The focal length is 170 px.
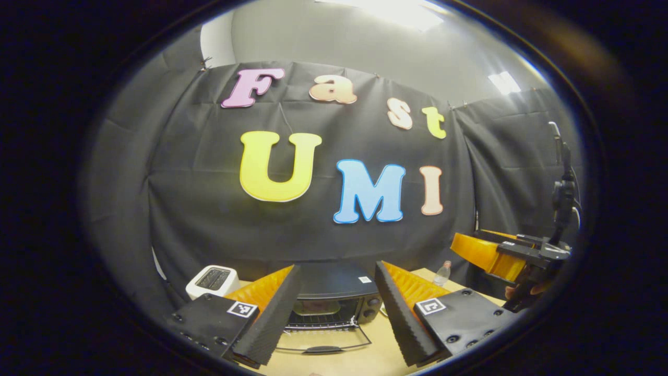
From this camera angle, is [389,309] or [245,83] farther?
[245,83]

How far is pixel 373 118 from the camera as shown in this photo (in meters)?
0.803

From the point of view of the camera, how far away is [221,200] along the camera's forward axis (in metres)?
0.592

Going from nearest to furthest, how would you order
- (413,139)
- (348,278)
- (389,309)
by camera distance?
(389,309) < (348,278) < (413,139)

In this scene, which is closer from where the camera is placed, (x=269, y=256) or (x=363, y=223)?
(x=269, y=256)

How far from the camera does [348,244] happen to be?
73.8 centimetres

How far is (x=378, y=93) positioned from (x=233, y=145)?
2.792 feet

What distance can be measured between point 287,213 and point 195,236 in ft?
1.575

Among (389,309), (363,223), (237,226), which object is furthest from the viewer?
(363,223)

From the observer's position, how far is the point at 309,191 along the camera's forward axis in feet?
2.320

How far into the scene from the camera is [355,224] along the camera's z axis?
756mm

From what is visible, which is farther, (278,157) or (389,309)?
(278,157)

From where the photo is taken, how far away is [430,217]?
0.875 m

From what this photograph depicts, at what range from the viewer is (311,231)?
697 millimetres

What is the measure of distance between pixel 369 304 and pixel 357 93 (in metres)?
1.071

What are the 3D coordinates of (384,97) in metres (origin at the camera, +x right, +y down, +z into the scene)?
(0.304, -0.633, 0.823)

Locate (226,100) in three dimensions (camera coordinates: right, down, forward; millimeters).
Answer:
(-565, -537, 612)

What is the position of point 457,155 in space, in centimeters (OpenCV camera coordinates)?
(91.3, -29.5, 96.5)

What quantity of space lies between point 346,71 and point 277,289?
3.713 ft

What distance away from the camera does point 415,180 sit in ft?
2.834

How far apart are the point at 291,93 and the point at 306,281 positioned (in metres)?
0.927

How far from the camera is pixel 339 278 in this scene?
0.463 m

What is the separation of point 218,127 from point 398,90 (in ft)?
3.554
